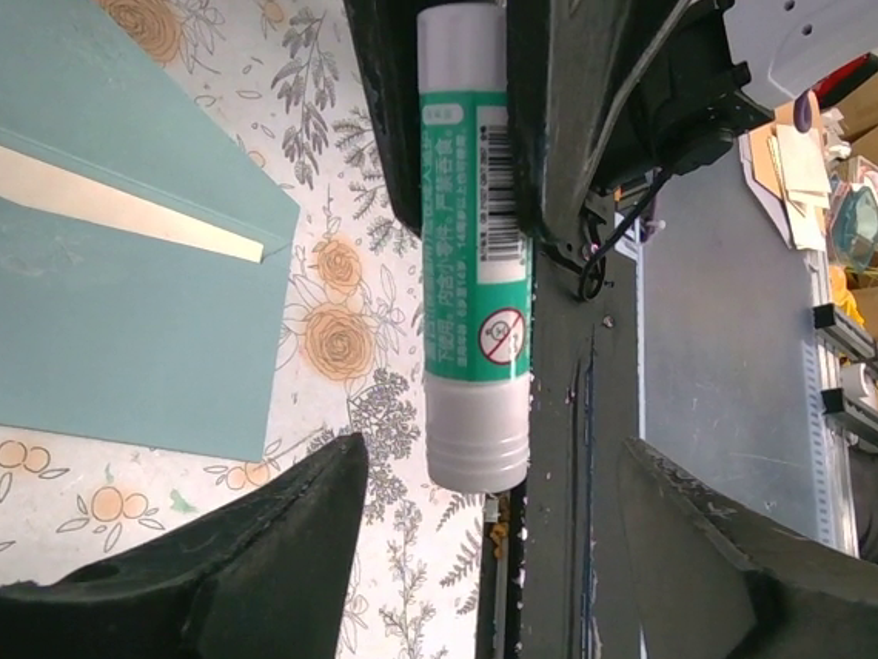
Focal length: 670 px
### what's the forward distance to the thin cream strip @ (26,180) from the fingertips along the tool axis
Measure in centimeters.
Close to 13.5 centimeters.

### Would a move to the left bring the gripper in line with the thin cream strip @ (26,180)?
Yes.

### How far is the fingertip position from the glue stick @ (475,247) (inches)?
Around 2.3 inches to the glue stick @ (475,247).

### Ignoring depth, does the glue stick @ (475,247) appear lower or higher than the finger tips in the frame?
The glue stick @ (475,247) is higher in the frame.

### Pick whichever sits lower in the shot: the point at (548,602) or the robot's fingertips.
In the shot, the point at (548,602) appears lower than the robot's fingertips.

